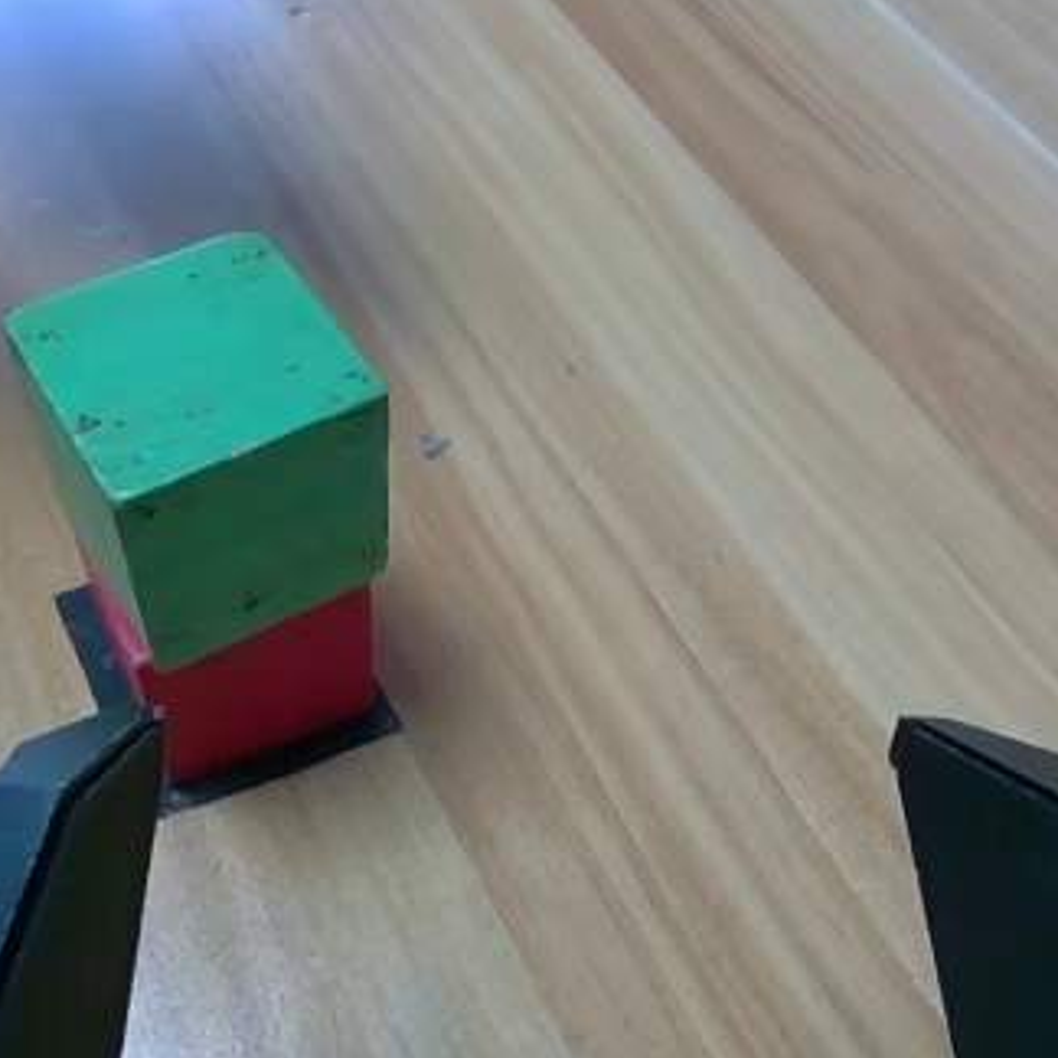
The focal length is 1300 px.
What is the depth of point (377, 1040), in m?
0.20
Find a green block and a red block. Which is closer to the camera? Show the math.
Green block: pixel (213, 416), depth: about 16.7 cm
Red block: pixel (292, 680), depth: about 21.6 cm
Compare the depths: 16.7 < 21.6
Answer: green block
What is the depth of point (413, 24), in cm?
35.5
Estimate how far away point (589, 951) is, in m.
0.21
